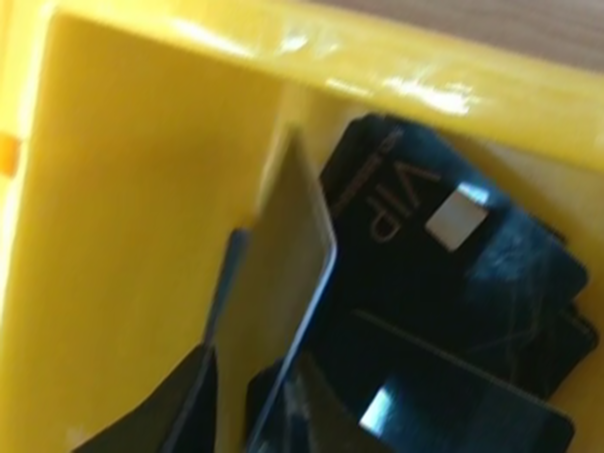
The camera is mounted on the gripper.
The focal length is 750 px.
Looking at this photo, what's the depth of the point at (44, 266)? 0.132 m.
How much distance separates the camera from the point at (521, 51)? 0.157 m.
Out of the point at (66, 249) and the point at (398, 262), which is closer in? The point at (66, 249).
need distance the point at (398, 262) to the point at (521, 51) 0.050 m.
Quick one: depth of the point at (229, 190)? 0.174 m.
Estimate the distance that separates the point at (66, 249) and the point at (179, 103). 0.036 m.
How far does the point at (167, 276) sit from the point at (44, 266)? 0.039 m.
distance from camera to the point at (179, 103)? 0.147 m.
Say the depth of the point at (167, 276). 0.167 m.
